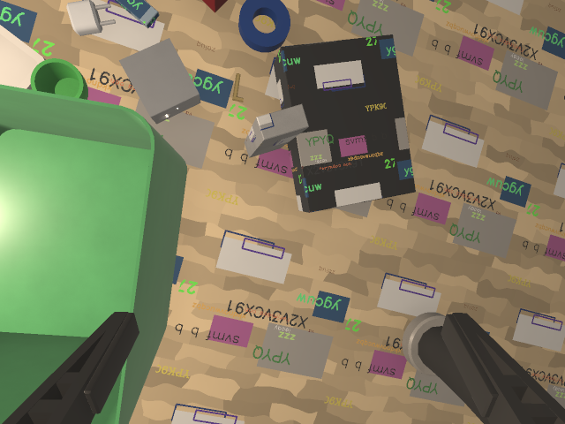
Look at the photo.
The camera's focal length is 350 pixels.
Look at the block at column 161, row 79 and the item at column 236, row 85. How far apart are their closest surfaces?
About 1.6 inches
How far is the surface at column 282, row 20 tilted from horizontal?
About 0 deg
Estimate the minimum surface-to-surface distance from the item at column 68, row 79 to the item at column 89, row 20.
About 1.7 inches
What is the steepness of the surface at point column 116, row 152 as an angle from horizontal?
About 0 deg
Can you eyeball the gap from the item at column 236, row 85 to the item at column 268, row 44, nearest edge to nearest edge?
About 1.5 inches
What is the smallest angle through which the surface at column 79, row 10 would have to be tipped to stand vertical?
About 90 deg
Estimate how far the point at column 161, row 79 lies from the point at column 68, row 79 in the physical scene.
About 4.6 inches
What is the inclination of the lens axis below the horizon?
About 79 deg
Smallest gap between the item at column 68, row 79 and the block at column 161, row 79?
About 1.7 inches
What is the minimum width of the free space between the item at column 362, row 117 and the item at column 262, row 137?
About 0.4 inches
